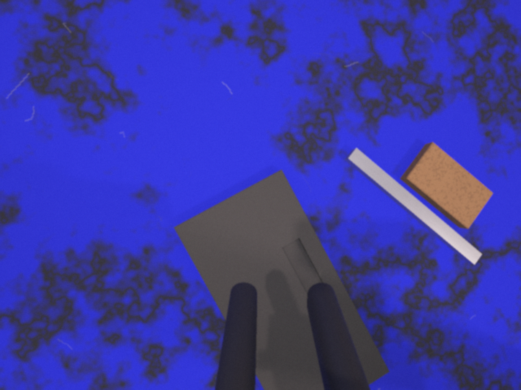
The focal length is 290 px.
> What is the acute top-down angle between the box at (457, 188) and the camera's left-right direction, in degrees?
38
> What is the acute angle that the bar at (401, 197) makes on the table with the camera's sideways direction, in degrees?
39
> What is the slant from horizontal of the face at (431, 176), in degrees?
0
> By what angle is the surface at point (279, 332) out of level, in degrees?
0
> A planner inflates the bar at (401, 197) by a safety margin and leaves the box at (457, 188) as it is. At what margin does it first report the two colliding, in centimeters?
0.7
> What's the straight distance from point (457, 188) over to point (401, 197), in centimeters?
4.9
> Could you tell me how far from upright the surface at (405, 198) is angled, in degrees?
89
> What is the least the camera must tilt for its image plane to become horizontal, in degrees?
6
